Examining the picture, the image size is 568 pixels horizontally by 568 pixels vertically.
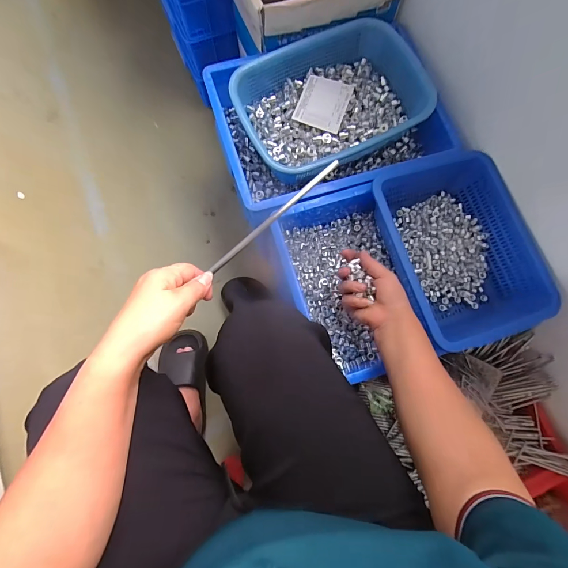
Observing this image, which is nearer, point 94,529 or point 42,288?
point 94,529

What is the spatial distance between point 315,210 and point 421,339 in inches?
12.63

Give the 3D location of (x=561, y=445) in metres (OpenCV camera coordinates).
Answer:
(0.552, 0.320, 0.643)

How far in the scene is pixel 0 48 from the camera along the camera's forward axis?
3.274ft

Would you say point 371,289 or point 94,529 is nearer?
point 94,529

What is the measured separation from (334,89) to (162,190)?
0.533 m

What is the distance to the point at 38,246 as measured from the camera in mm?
868

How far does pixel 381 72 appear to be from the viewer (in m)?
0.666

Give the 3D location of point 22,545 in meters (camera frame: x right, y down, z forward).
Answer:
(-0.193, 0.193, 0.238)

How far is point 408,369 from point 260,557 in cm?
26.4

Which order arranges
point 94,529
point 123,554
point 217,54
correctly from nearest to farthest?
point 94,529 → point 123,554 → point 217,54

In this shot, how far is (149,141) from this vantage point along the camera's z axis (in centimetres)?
93.2

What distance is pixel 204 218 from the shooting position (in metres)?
0.885

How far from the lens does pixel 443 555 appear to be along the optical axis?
197 millimetres

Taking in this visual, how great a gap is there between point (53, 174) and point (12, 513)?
91.5cm

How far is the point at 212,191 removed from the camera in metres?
0.899

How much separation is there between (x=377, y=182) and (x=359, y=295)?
0.193 meters

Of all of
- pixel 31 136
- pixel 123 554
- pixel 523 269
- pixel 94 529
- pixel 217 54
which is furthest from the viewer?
pixel 31 136

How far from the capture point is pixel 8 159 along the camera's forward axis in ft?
2.896

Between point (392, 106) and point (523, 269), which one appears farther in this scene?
point (392, 106)

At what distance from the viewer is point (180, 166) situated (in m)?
0.921

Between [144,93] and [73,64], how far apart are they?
0.644 ft

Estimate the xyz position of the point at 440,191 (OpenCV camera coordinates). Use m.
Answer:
(0.307, -0.182, 0.636)
